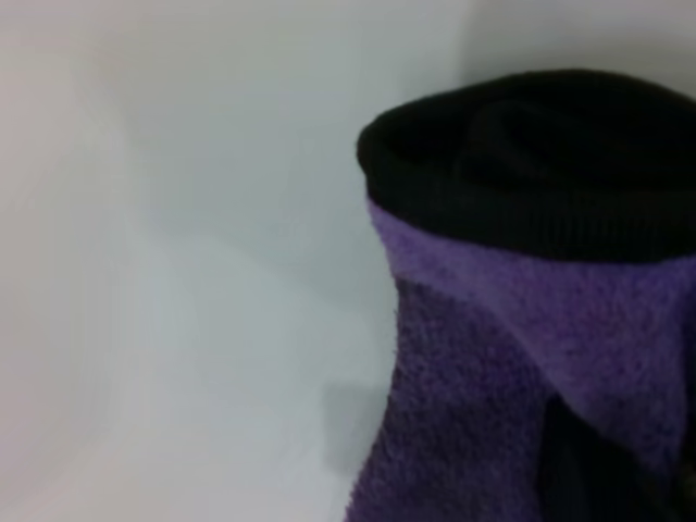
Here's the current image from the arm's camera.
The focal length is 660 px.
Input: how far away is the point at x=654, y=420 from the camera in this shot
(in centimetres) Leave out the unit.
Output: 10.3
